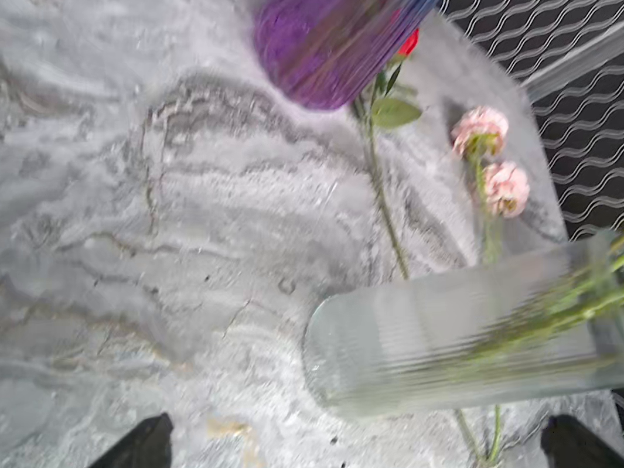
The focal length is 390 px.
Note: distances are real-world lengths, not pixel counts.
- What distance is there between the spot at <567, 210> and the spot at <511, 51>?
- My estimate is 327 millimeters.
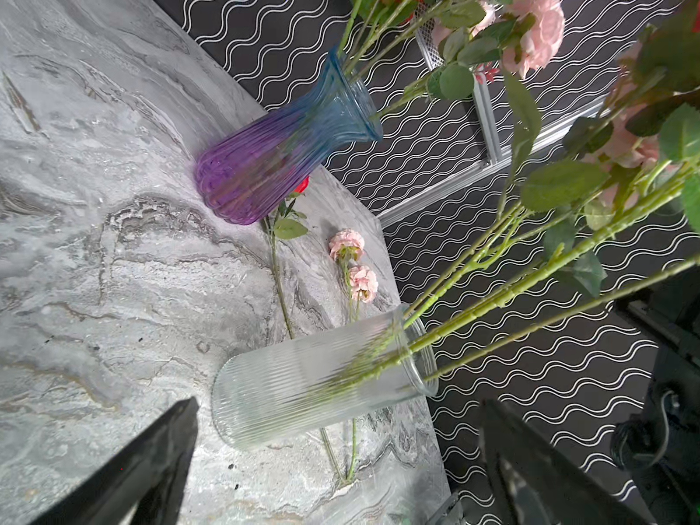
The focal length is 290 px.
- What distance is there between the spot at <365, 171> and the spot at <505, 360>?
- My estimate is 586 millimeters.
